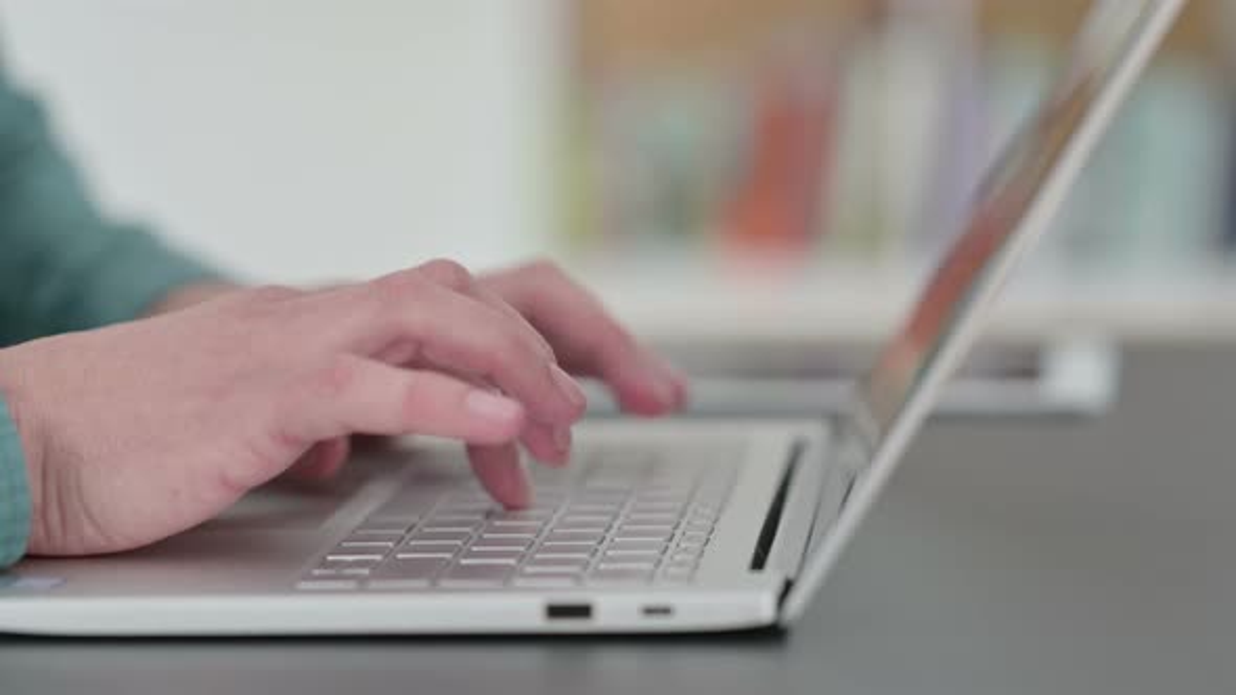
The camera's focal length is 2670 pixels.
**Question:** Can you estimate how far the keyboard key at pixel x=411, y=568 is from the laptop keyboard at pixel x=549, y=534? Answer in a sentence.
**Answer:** Between the laptop keyboard at pixel x=549, y=534 and the keyboard key at pixel x=411, y=568, the distance is 0.051 m.

